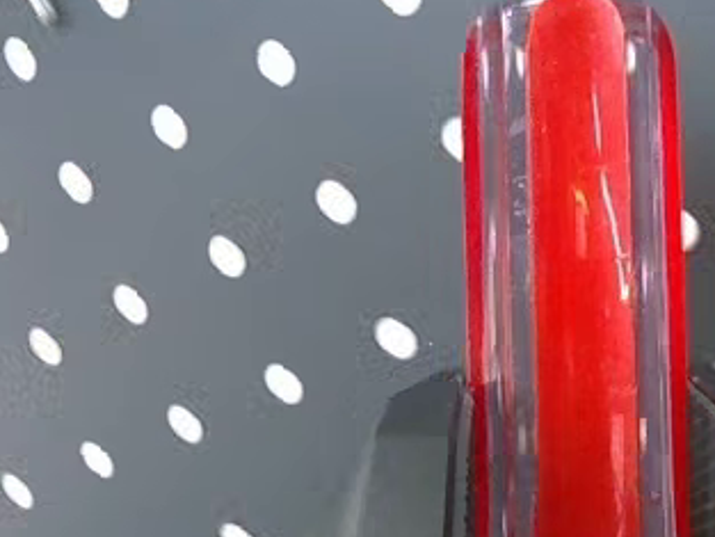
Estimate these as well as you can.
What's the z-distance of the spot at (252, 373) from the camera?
Approximately 0.165 m
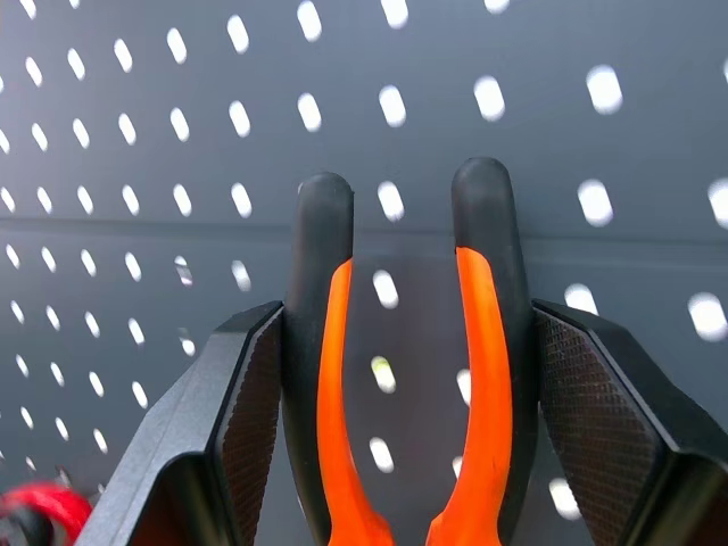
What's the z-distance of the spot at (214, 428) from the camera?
Approximately 0.060 m
